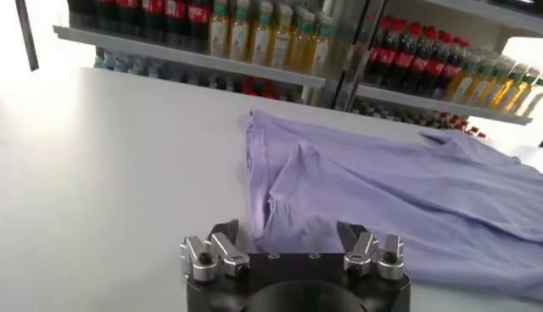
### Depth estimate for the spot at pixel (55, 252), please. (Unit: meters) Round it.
The camera is 0.18 m from the spot at pixel (55, 252).

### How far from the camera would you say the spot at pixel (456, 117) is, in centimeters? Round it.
That's 138 cm.

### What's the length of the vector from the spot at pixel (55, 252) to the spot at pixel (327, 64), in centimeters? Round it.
I'd say 99 cm.

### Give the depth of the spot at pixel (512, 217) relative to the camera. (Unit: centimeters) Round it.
It's about 35 cm away.

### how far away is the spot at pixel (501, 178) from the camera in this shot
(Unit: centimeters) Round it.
Roughly 45 cm from the viewpoint.

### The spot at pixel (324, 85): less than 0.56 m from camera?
No.

